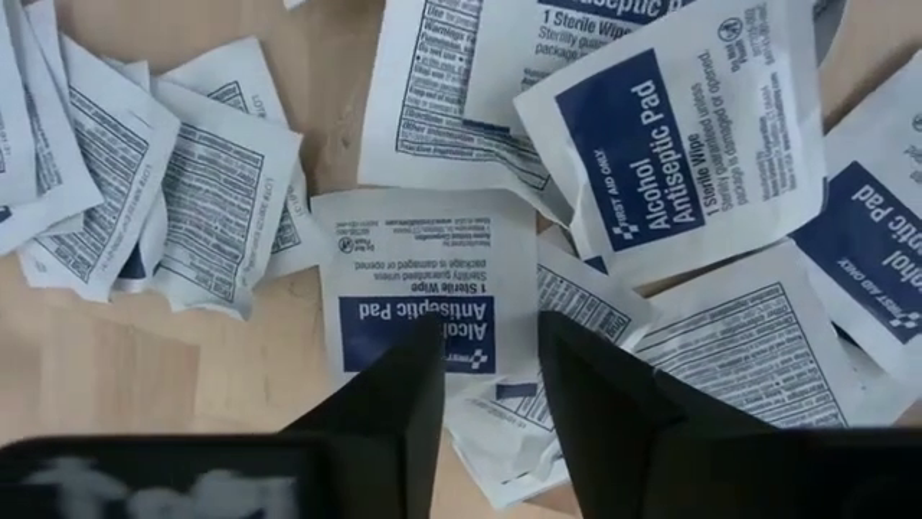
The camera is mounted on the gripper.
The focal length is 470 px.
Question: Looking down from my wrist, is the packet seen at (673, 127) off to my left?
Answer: no

